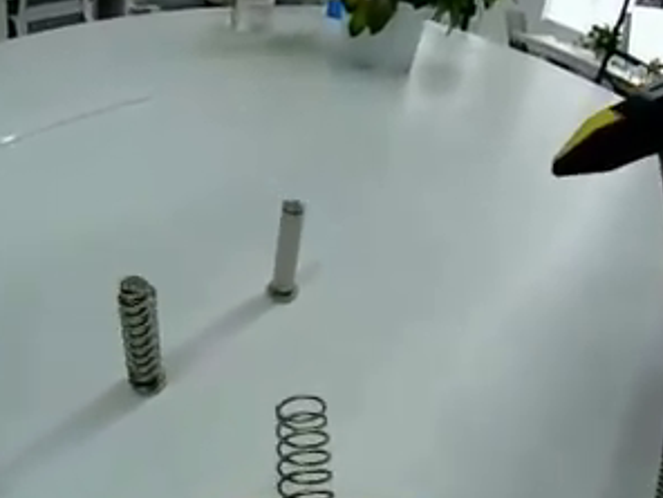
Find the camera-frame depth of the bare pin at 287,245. ~241 millimetres
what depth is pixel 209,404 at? ~194 millimetres
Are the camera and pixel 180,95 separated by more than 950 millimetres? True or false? False
